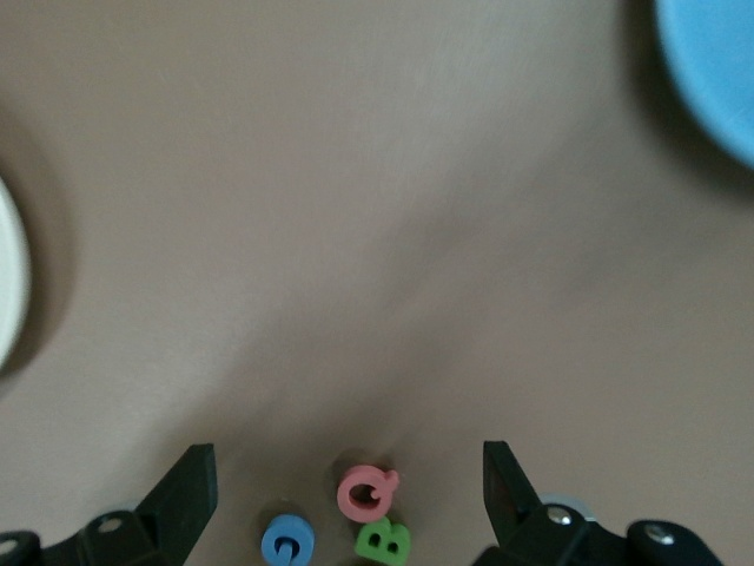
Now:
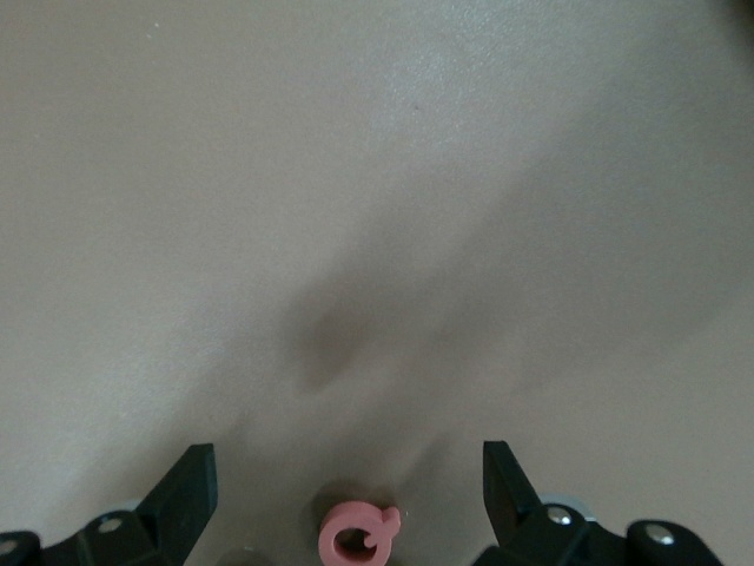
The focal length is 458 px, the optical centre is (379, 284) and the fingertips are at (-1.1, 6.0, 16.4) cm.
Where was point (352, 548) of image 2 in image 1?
[362, 499]
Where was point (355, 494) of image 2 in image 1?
[365, 459]
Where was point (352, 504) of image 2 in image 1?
[362, 466]
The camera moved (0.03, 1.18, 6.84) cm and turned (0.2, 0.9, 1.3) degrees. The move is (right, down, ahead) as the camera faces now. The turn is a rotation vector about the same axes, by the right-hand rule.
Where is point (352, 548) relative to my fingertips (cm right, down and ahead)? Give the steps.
In image 1: (362, 499)
Lens distortion: small
Corrected for the turn = (362, 499) rotated by (-0.2, -0.9, -1.3) degrees = (360, 502)
Shift in y = 502 - 548 = -46 px
Pixels from centre = 502 - 284 = 218 px
Depth = (focal length * move down - pixels from centre * move ahead) / shift = (458 * 1.18 - 218 * 6.84) / (-46) = (540.44 - 1491.12) / (-46) = -950.68 / (-46) = 20.7 cm
Right of the camera ≈ -1.2 cm
Down from the camera ≈ 12.1 cm
Offset = (right, down, depth) - fingertips = (-1.2, 12.1, 20.7) - (-1.1, 6.0, 16.4) = (-0.1, 6.1, 4.3) cm
Between the fingers? no
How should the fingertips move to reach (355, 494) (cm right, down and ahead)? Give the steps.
In image 1: (365, 459)
Lens distortion: small
Corrected for the turn = (365, 459) rotated by (-0.2, -0.9, -1.3) degrees = (362, 461)
Shift in y = 461 - 494 = -33 px
Pixels from centre = 461 - 284 = 177 px
Depth = (focal length * move down - pixels from centre * move ahead) / shift = (458 * 1.18 - 177 * 6.84) / (-33) = (540.44 - 1210.68) / (-33) = -670.24 / (-33) = 20.3 cm
Right of the camera = (x - centre x) * depth / focal length = (355 - 379) * 20.3 / 458 = -1.1 cm
Down from the camera = (y - centre y) * depth / focal length = (494 - 284) * 20.3 / 458 = 9.3 cm
Offset = (right, down, depth) - fingertips = (-1.1, 9.3, 20.3) - (-1.1, 6.0, 16.4) = (0.0, 3.3, 3.9) cm
Between the fingers? no
